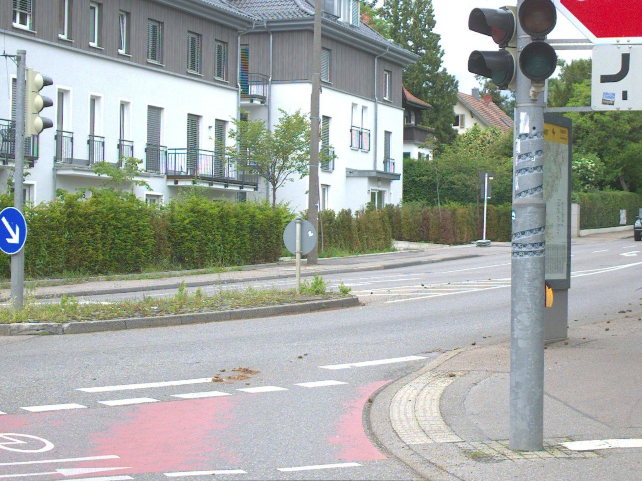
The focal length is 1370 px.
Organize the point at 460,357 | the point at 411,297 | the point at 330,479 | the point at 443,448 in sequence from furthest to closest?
the point at 411,297 > the point at 460,357 > the point at 443,448 > the point at 330,479

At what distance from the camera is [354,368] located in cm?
1382

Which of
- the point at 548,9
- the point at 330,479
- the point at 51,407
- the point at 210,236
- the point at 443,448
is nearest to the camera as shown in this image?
the point at 330,479

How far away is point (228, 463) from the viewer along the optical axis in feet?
28.4

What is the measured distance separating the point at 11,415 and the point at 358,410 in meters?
2.73

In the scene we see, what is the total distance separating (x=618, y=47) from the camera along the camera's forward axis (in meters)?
8.83

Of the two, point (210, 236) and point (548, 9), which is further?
point (210, 236)

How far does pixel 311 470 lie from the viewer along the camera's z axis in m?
8.44

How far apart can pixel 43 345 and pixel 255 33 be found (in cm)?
3920

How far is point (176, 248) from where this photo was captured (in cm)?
3558

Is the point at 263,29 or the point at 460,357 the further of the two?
the point at 263,29

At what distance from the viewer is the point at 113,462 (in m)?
8.56

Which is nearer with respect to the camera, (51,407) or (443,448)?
(443,448)

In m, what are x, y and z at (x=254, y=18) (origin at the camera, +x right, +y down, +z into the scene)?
(-2.57, -8.50, 53.01)

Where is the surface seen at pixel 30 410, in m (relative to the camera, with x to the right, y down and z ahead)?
(-2.24, 1.30, 10.60)

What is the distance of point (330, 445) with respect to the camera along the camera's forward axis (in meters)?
9.43

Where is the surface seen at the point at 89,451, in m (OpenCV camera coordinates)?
(-1.51, 1.37, 8.96)

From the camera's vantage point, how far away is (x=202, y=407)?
11.0m

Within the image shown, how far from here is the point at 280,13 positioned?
5973cm

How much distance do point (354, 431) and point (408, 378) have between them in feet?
10.3

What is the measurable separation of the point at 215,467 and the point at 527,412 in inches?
131

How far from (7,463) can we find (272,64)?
52.2 metres

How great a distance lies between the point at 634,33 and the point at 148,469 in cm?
409
